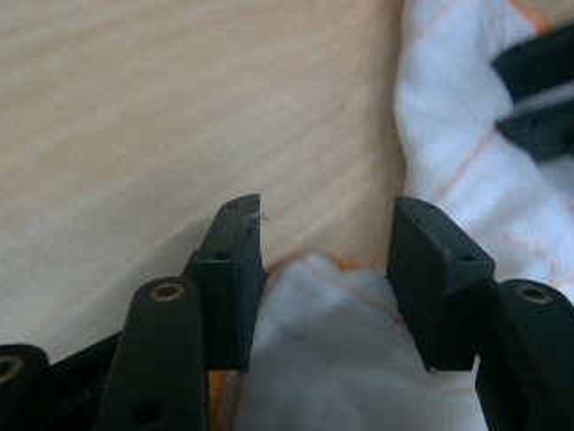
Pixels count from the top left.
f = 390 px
* **point [490, 92] distance from lens (centimeters):** 14.0
* **point [131, 92] depth (from camera) (centimeters):** 13.0
* **estimated depth of point [198, 175] (centimeters):** 12.3
* **point [311, 205] distance from viewpoint (centimeters):** 12.6
* **camera-to-point [171, 72] distance (centimeters):** 13.6
